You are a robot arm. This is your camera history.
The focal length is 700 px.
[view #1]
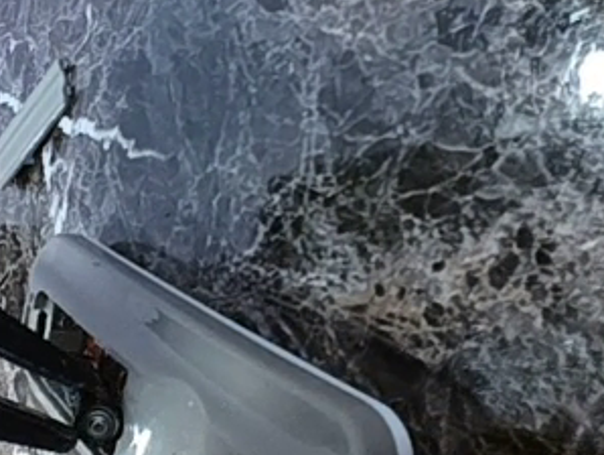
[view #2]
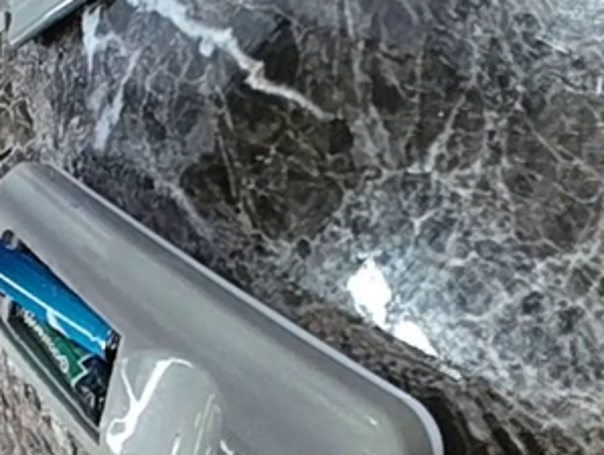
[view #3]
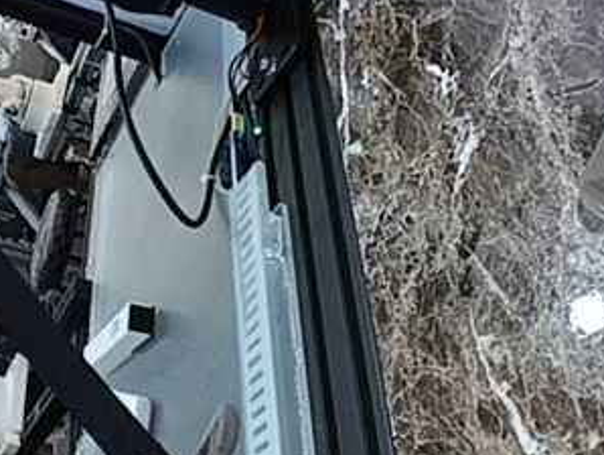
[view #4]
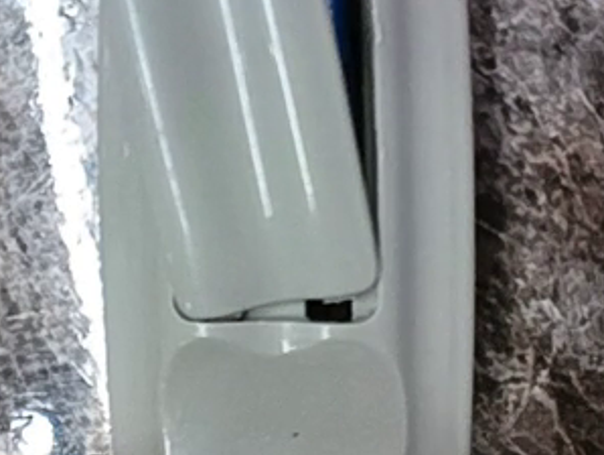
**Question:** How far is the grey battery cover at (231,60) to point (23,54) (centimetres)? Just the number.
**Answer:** 5.0

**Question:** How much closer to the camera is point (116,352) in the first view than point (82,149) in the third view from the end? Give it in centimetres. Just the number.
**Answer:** 3.2

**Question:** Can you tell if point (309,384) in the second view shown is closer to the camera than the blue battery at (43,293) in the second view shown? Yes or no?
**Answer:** yes

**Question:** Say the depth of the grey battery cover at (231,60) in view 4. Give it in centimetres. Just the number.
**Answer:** 7.2

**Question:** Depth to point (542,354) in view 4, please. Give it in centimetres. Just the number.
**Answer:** 10.1

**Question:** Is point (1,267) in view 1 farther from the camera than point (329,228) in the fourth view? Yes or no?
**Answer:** yes

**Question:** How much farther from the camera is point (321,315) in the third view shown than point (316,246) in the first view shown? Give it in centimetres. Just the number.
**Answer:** 23.8

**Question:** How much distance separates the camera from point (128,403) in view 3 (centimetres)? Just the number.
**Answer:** 54.6

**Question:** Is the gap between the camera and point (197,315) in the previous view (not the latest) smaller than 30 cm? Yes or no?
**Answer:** no

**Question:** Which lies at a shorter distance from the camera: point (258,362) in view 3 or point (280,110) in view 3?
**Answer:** point (258,362) in view 3

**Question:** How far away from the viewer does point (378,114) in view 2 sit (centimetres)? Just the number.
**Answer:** 11.5

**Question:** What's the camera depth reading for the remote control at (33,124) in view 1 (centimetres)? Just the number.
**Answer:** 24.5

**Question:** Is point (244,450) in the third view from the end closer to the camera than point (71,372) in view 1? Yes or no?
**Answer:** yes

